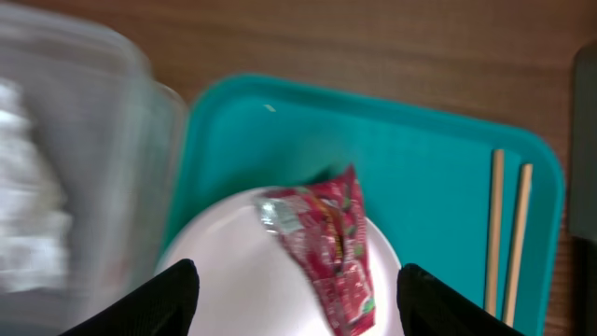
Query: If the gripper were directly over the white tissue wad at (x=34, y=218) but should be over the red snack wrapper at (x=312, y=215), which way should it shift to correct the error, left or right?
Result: right
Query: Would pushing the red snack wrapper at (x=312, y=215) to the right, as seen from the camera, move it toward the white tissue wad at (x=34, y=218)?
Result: no
